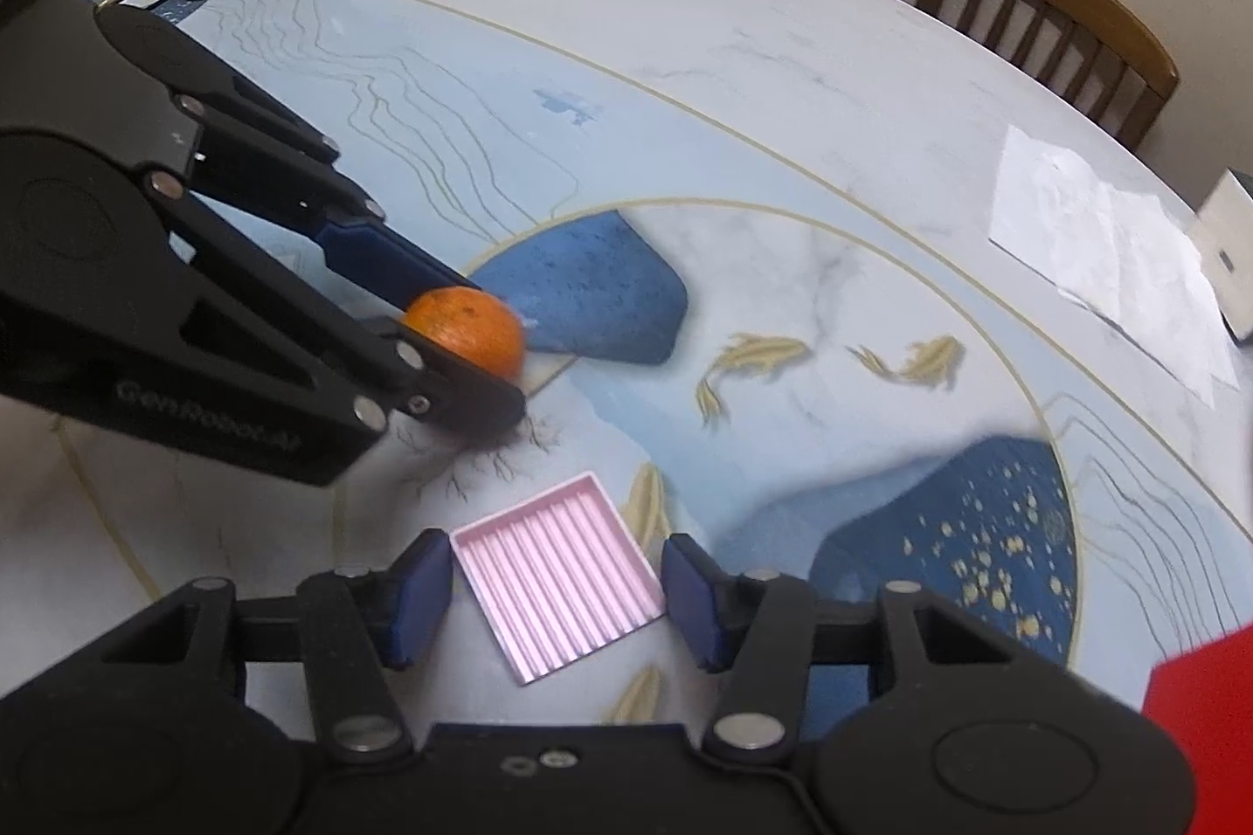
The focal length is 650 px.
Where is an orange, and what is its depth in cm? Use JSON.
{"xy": [479, 330], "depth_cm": 17.2}
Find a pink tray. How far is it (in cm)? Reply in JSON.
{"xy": [562, 583], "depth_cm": 15.5}
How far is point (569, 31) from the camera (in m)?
0.327
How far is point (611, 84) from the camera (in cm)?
29.7
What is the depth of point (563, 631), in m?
0.153
